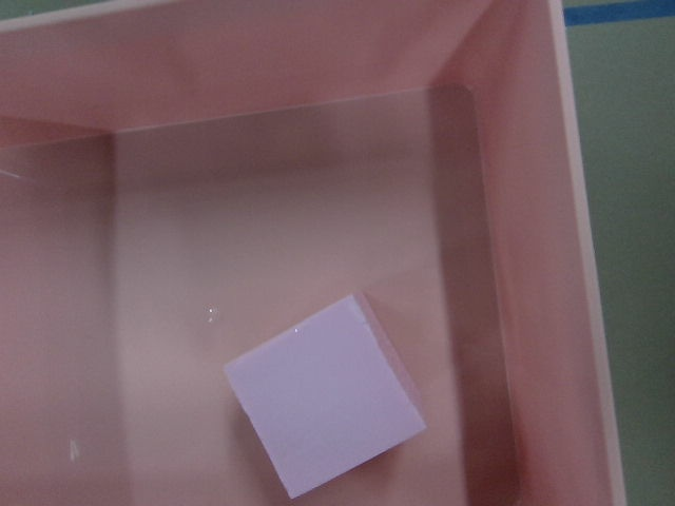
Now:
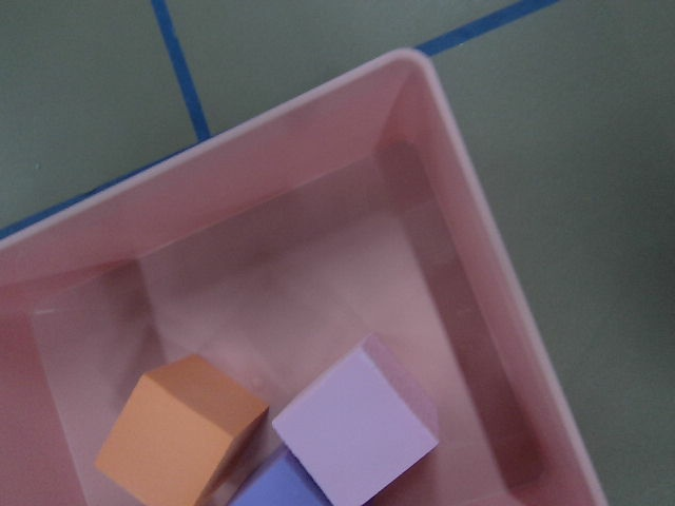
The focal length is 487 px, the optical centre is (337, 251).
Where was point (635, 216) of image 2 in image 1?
out of view
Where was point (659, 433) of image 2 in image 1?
out of view
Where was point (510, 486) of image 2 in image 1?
out of view
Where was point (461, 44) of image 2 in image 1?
hidden
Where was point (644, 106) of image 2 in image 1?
out of view
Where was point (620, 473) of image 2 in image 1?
out of view
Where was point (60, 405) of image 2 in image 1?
out of view
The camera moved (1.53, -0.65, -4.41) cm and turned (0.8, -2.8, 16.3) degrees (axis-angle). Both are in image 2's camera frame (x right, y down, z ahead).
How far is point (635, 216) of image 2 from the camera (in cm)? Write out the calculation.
Match in image 1: out of view, so can't triangulate
Estimated depth ≈ 28.9 cm
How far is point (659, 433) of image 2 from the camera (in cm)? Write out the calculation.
Match in image 1: out of view, so can't triangulate
Estimated depth ≈ 28.3 cm
